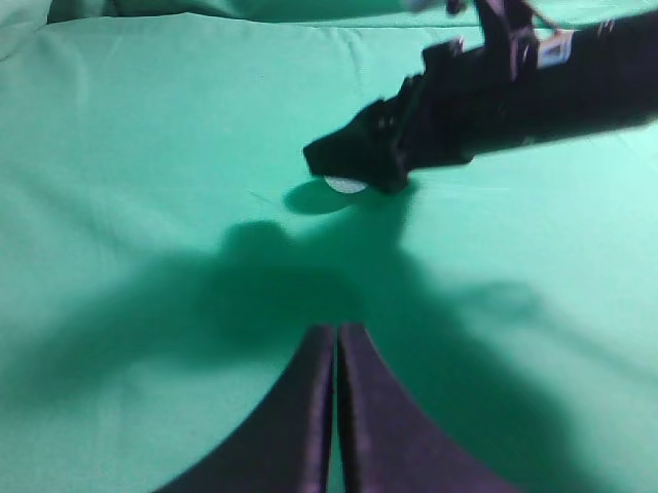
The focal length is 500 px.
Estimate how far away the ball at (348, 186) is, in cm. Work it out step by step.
Actual size ≈ 2.7 cm
Endpoints: (326, 182), (363, 190)
Size in the image = √((363 - 326)² + (190 - 182)²) = 38 px
Depth = focal length · actual size / size in the image = 500 · 2.7 / 38 = 35.5 cm
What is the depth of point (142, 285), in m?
0.319
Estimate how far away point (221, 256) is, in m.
0.335
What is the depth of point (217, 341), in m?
0.290
